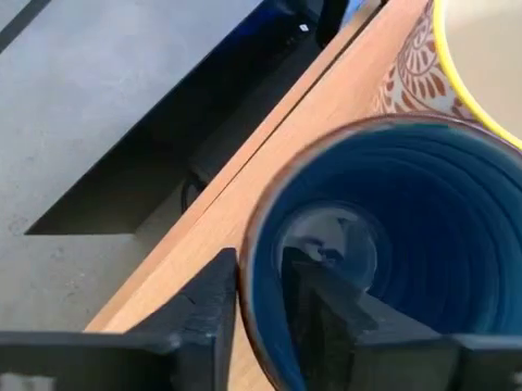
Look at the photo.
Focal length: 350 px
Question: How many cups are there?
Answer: There are two cups.

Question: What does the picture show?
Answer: A dark gripper has its jaws on either side of the brown rim of a blue cup, which sits on a light wooden surface beside a patterned cup with a yellow rim.

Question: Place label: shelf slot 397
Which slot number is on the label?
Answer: Slot 397

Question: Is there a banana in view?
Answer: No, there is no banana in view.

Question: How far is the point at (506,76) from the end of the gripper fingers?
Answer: 193 millimetres

